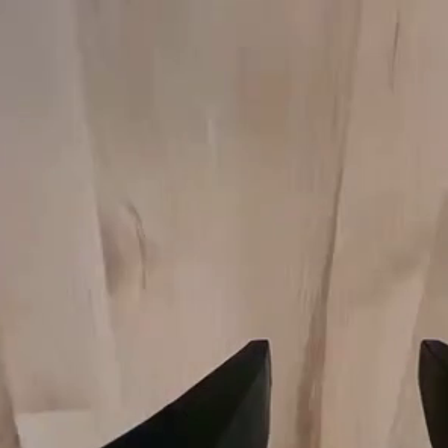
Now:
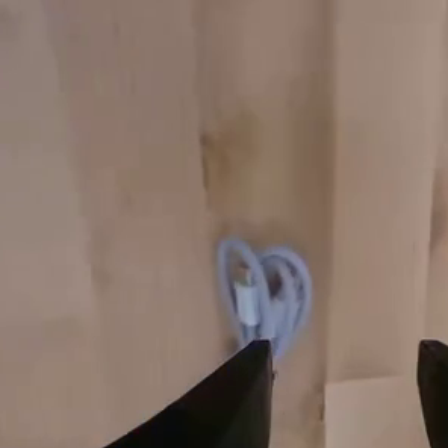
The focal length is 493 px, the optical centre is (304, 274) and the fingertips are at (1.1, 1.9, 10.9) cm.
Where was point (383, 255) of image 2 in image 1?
[54, 294]
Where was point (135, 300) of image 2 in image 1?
out of view
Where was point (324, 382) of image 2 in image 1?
[13, 413]
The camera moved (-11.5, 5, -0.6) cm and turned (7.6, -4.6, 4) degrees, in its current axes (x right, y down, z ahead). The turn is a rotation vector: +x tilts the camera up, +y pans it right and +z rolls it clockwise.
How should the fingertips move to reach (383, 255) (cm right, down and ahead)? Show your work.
In image 1: (54, 294)
Lens distortion: small
With the camera's turn undone = (54, 294) rotated by (-7.6, 4.6, -4) degrees = (103, 374)
Disparity in x = 103 - 383 = -280 px
Pixels from centre = 103 - 304 = -201 px
Depth = (focal length * move right - pixels from centre * move ahead) / disparity = (493 * (-11.5) - (-201) * (-0.6)) / (-280) = (-5669.5 - 120.6) / (-280) = -5790.1 / (-280) = 20.7 cm
Right of the camera = (x - centre x) * depth / focal length = (383 - 304) * 20.7 / 493 = 3.3 cm
Down from the camera = (y - centre y) * depth / focal length = (255 - 274) * 20.7 / 493 = -0.8 cm
Offset = (right, down, depth) - fingertips = (3.3, -0.8, 20.7) - (1.1, 1.9, 10.9) = (2.2, -2.7, 9.8) cm
Between the fingers? no
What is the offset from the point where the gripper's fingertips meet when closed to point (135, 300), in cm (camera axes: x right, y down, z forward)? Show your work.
In image 1: out of view, so can't triangulate
Estimated depth ≈ 19.3 cm
Right of the camera = (x - centre x) * depth / focal length = (135 - 304) * 19.3 / 493 = -6.6 cm
Down from the camera = (y - centre y) * depth / focal length = (300 - 274) * 19.3 / 493 = 1.0 cm
Offset = (right, down, depth) - fingertips = (-6.6, 1.0, 19.3) - (1.1, 1.9, 10.9) = (-7.7, -0.9, 8.4) cm
Between the fingers? no
